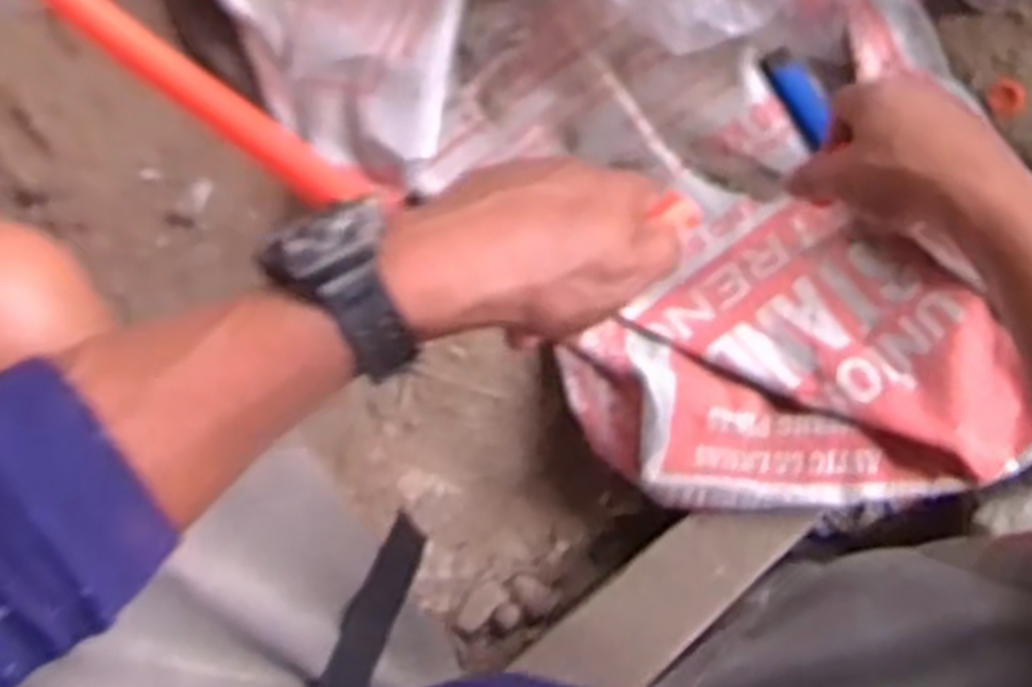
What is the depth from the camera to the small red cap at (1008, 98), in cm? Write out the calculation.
Edge pixels: (1006, 76), (1006, 119)
Physical size across the line of sight ≈ 3.3 cm
Size in the image = 119 - 76 = 43 px
Focal length ≈ 1110 px
Distance = focal length × physical size / size in the image = 1110 × 3.3 / 43 = 85.2 cm
